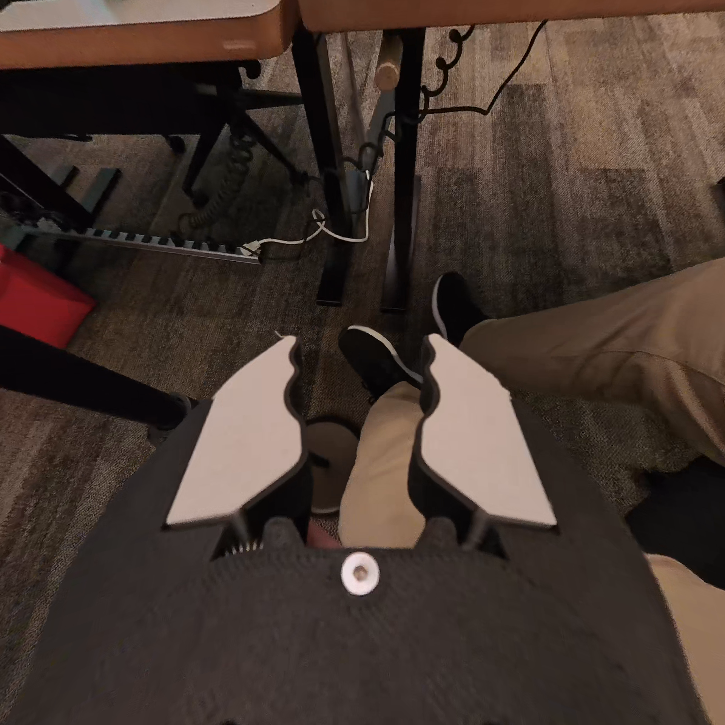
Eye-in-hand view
which is nearer, the spot at pixel (100, 196) or the spot at pixel (650, 555)
A. the spot at pixel (650, 555)
B. the spot at pixel (100, 196)

A

Between the spot at pixel (223, 427) and the spot at pixel (393, 121), how far is it?
A. 245.3cm
B. 137.3cm

B

From this vantage point, how far off is the spot at pixel (56, 486)?
A. 82.3cm
B. 48.6cm

A

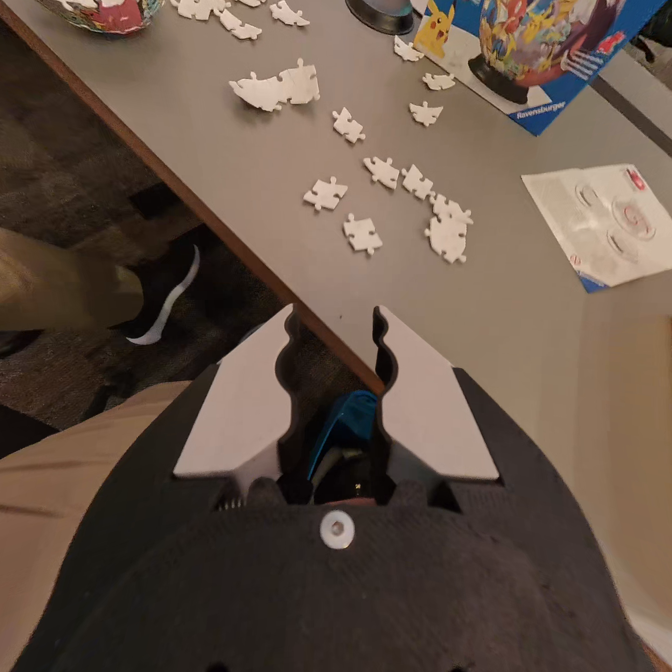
which is nearer, the spot at pixel (559, 56) or the spot at pixel (4, 28)
A. the spot at pixel (559, 56)
B. the spot at pixel (4, 28)

A

Between the spot at pixel (342, 3) and the spot at pixel (120, 251), how far is it?
A. 126.7cm
B. 87.5cm

B

From this vantage point, how far off is the spot at pixel (120, 251)?
A. 87.6cm
B. 153.5cm

A

